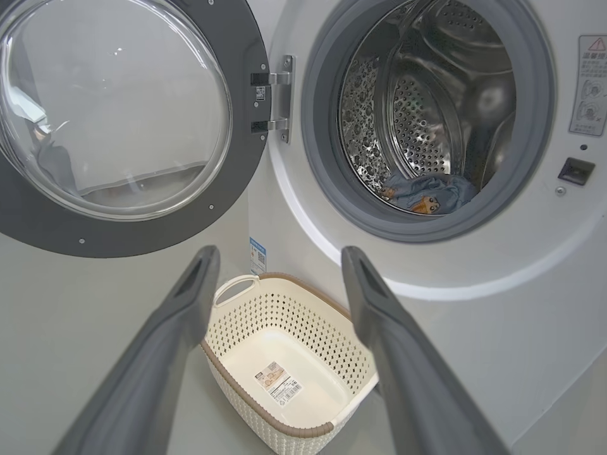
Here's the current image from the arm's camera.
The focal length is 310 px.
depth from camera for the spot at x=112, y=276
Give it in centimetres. Approx. 79 cm.
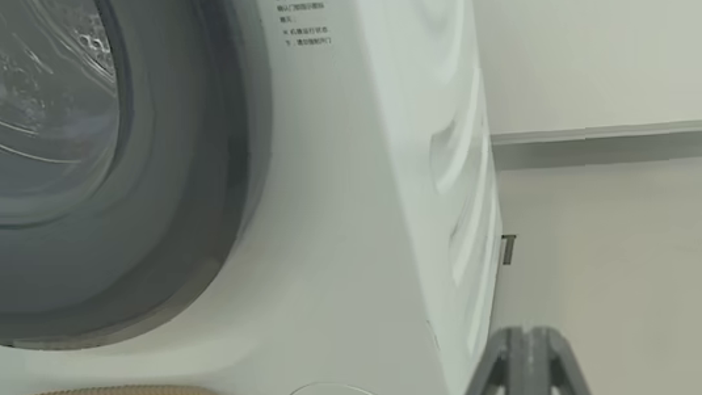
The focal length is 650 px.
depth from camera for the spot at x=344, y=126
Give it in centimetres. Approx. 46 cm.
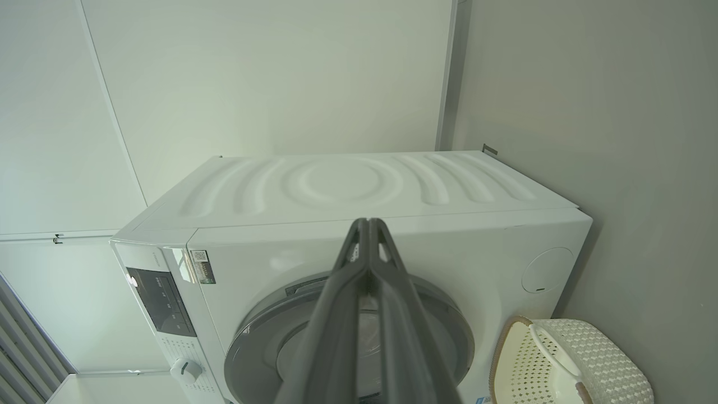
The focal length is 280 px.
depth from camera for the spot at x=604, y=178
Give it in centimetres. Approx. 49 cm.
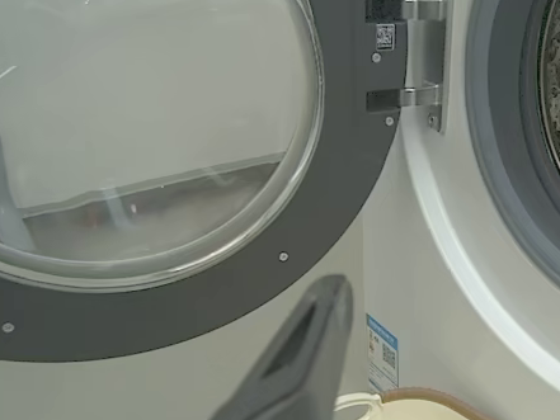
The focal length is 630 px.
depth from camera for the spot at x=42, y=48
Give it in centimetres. Approx. 43 cm.
